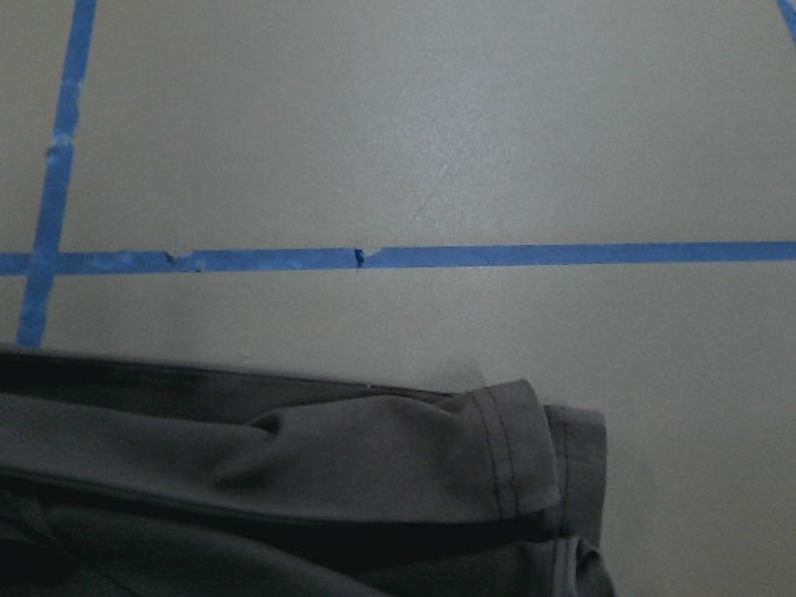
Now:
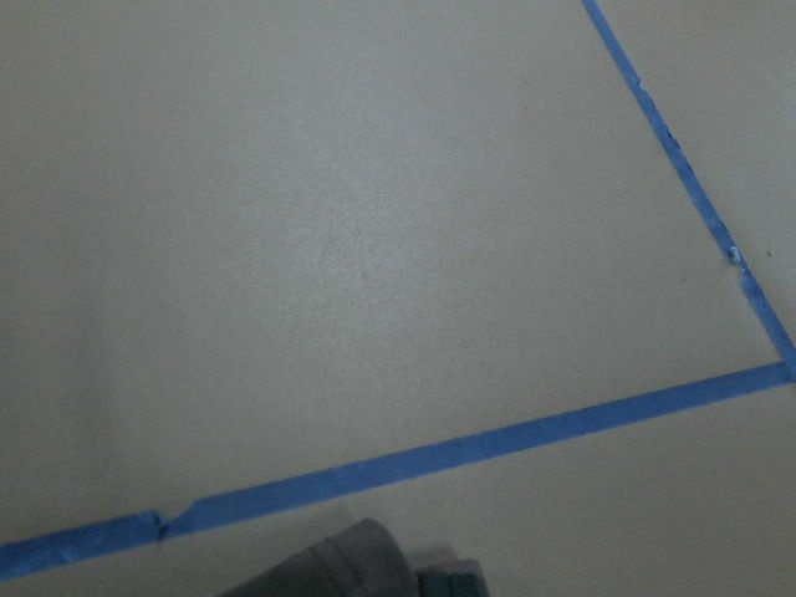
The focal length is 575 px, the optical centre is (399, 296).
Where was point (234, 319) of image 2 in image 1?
[416, 133]
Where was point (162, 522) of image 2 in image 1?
[358, 258]
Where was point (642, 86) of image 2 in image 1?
[787, 0]
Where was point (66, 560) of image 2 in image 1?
[292, 269]
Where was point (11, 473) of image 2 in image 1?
[256, 207]
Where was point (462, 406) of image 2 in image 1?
[589, 225]
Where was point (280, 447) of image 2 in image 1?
[445, 226]
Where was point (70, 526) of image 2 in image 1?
[295, 248]
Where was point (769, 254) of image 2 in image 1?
out of view
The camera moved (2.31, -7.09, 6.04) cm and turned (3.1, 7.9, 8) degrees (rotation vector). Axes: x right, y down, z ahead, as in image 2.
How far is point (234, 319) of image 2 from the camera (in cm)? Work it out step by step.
Same point in image 1: (416, 133)
Lens distortion: small
Corrected for the turn = (416, 133) rotated by (-3.1, -7.9, -8) degrees = (316, 170)
Shift in y = 170 − 319 = -149 px
Pixels from centre = 170 − 296 = -126 px
Depth = (focal length × move down − pixels from centre × move ahead) ÷ shift = (575 × (-7.09) − (-126) × 6.04) ÷ (-149) = (-4076.75 − (-761.04)) ÷ (-149) = -3315.71 ÷ (-149) = 22.3 cm
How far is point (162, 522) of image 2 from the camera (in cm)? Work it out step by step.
Same point in image 1: (358, 258)
Lens distortion: small
Corrected for the turn = (358, 258) rotated by (-3.1, -7.9, -8) degrees = (275, 300)
Shift in y = 300 − 522 = -222 px
Pixels from centre = 300 − 296 = 4 px
Depth = (focal length × move down − pixels from centre × move ahead) ÷ shift = (575 × (-7.09) − 4 × 6.04) ÷ (-222) = (-4076.75 − 24.16) ÷ (-222) = -4100.91 ÷ (-222) = 18.5 cm
